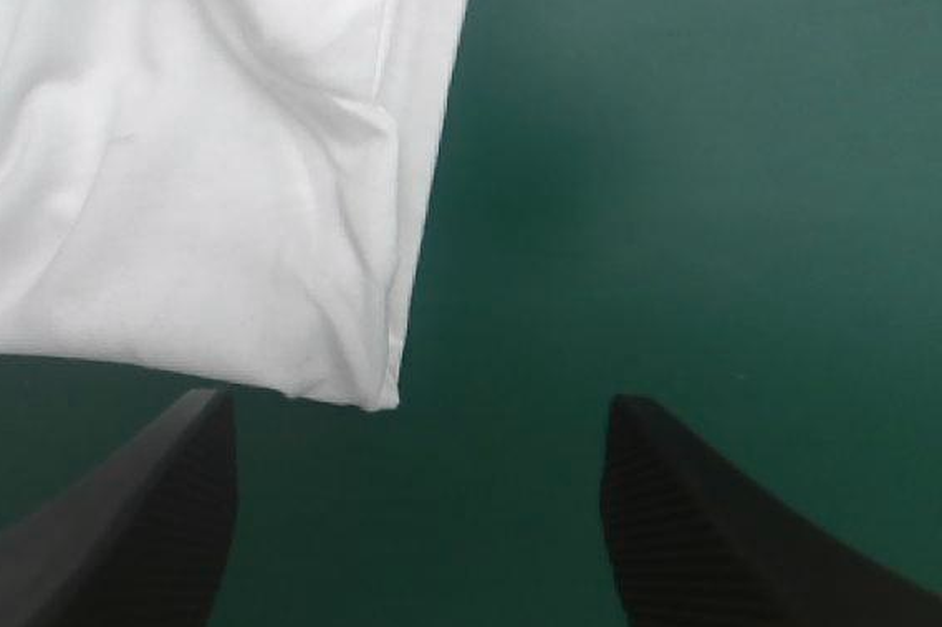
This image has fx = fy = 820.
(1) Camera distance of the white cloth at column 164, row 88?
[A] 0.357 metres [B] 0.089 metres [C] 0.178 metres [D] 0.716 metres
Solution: C
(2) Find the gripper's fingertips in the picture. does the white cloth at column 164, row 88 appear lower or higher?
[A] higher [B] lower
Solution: A
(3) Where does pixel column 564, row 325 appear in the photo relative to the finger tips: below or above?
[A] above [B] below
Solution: A
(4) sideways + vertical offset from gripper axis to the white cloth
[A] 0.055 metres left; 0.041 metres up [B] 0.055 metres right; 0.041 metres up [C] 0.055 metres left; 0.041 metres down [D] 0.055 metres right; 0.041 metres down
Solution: A
